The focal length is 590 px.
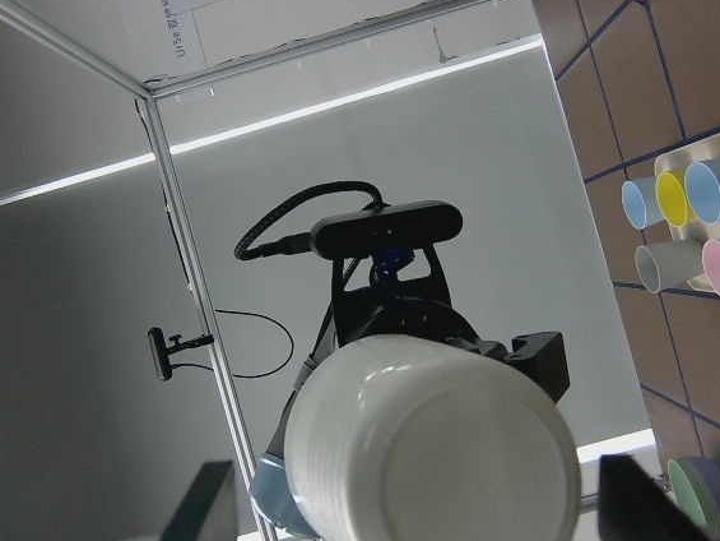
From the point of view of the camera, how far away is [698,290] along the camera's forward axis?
0.94 metres

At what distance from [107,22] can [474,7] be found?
1.96 metres

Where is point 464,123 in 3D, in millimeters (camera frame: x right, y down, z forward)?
(454, -640, 2555)

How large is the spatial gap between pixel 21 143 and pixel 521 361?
9.816ft

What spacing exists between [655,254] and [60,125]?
8.588 ft

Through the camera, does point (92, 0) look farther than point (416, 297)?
Yes

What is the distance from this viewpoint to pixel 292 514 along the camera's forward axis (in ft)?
1.40

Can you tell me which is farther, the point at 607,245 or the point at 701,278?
the point at 607,245

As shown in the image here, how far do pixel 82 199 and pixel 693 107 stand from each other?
254.9cm

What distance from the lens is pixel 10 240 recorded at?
2.72m

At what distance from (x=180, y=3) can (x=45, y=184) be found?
1019mm

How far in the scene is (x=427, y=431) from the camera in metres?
0.16

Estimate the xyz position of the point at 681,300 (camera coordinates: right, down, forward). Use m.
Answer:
(0.555, 0.052, 1.016)

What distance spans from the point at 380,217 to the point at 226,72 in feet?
3.93

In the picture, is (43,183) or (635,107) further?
(43,183)

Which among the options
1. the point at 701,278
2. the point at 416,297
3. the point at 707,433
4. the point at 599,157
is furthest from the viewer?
the point at 599,157

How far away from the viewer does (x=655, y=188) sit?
82.9 cm

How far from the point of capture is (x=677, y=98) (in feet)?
2.78

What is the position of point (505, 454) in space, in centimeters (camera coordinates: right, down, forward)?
(3.9, 5.0, 16.1)

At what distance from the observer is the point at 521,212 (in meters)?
2.55

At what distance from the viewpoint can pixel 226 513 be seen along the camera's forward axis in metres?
0.14

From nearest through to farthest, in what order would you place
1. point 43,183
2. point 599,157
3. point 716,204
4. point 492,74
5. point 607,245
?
1. point 716,204
2. point 599,157
3. point 607,245
4. point 492,74
5. point 43,183

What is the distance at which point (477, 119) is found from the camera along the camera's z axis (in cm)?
254.9
